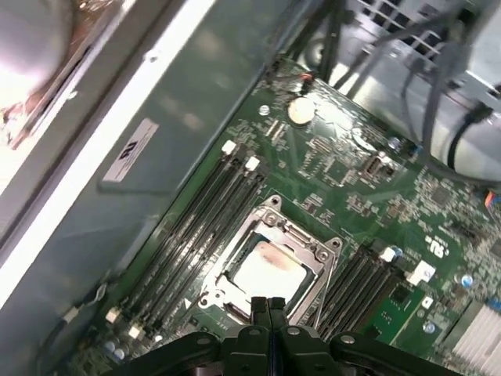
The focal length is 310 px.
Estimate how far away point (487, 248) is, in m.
0.230
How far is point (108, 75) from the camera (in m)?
0.088
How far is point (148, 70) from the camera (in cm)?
8.9
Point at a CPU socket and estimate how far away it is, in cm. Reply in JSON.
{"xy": [272, 258], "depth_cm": 22.7}
